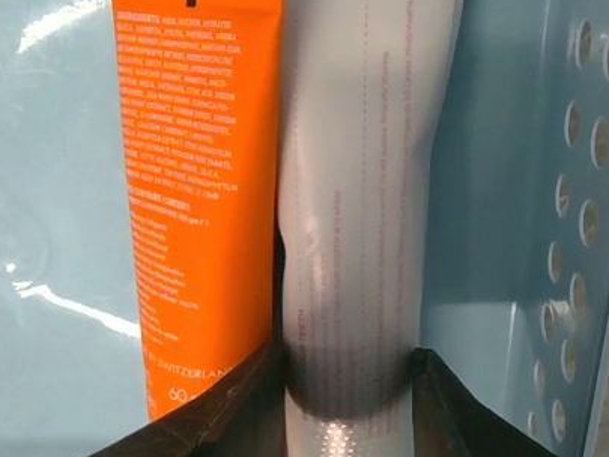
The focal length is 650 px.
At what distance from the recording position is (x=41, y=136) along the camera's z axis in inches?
6.37

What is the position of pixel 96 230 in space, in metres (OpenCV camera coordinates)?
(-0.051, 0.001, 0.169)

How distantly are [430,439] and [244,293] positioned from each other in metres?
0.060

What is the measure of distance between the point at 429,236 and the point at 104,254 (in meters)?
0.082

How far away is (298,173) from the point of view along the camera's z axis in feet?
0.417

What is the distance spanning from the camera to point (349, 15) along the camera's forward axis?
0.382 feet

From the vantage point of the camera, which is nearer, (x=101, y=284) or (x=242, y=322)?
(x=242, y=322)

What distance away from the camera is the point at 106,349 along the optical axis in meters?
0.182

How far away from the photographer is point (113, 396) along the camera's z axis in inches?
7.38

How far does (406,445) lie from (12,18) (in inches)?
5.11

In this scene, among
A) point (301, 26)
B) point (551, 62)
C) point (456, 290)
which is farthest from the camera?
point (456, 290)

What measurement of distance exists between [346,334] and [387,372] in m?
0.013

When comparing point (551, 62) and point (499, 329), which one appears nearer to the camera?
point (551, 62)

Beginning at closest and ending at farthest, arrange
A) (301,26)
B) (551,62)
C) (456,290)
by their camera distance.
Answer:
(301,26) → (551,62) → (456,290)

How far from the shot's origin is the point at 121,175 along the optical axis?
163mm

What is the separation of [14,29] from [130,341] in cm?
8.1

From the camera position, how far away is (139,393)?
0.186 metres

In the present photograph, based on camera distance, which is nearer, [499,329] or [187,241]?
[187,241]

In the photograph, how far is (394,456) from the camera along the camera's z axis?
0.145m

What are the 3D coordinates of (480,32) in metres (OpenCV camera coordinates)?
(0.038, -0.042, 0.141)

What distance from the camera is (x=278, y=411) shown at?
135 millimetres

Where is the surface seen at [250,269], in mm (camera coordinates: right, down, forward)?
(-11, 9, 136)
